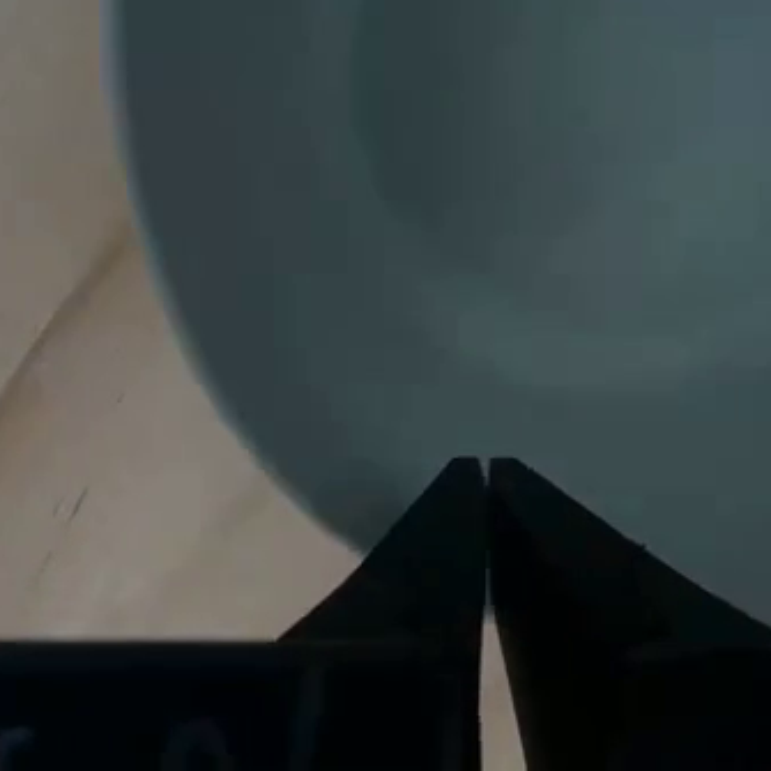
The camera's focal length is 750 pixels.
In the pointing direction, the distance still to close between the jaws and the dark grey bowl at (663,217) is 6.3 centimetres.
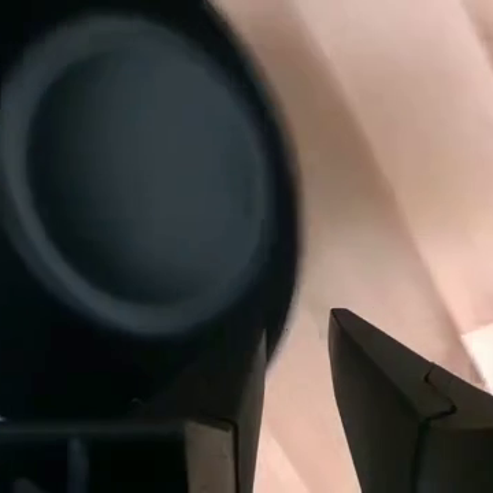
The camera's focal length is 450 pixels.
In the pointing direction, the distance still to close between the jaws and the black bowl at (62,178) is 8.8 centimetres.
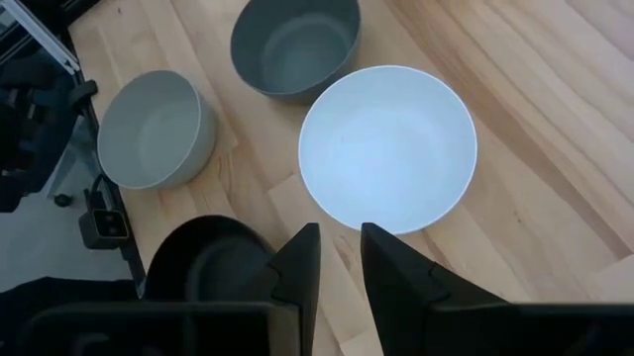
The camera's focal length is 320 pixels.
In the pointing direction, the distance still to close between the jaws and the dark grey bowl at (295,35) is 37.8 centimetres.
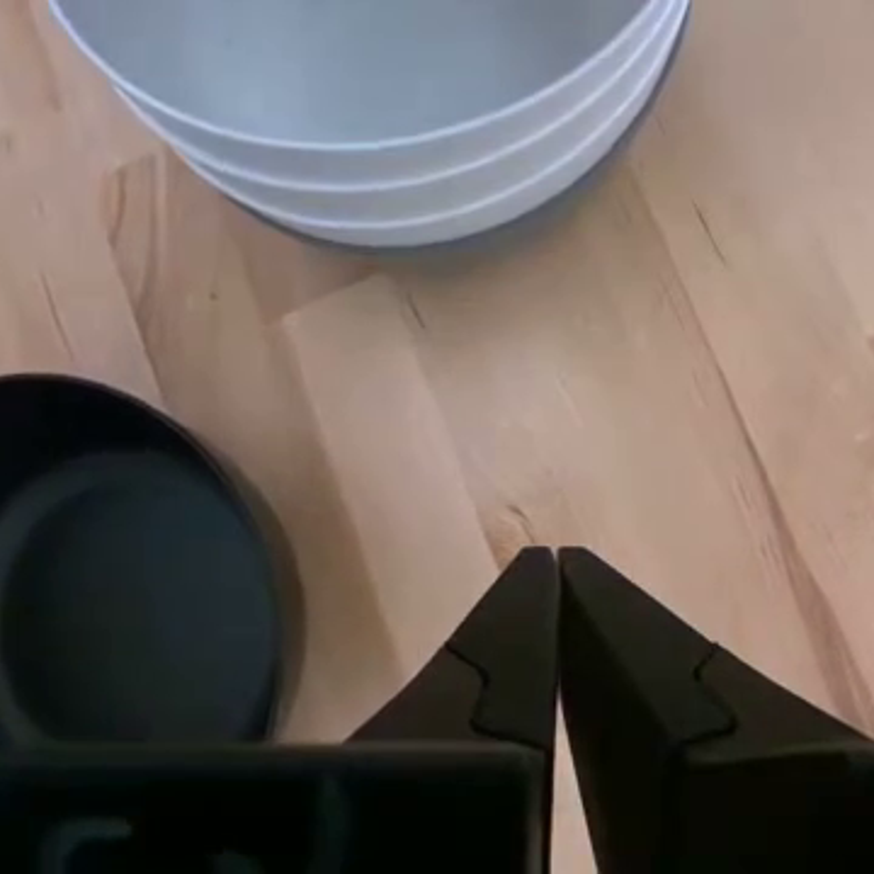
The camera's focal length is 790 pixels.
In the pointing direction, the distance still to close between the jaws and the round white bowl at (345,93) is 20.0 centimetres.
